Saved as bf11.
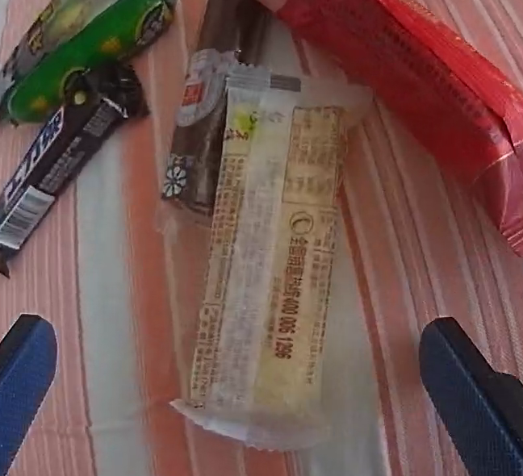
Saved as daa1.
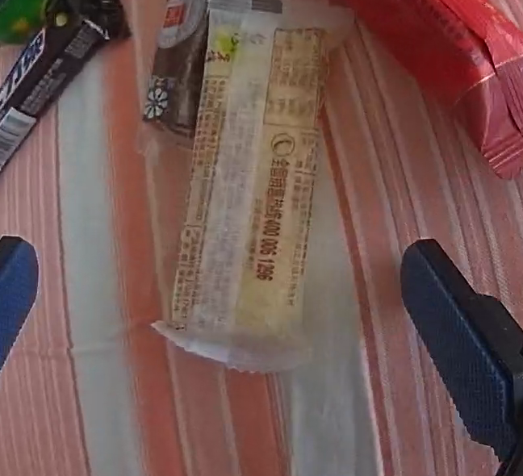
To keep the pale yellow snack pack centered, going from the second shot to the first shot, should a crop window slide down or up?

Down.

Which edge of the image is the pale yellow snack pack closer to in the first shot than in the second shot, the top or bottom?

Bottom.

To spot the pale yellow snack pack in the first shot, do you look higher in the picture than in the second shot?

No.

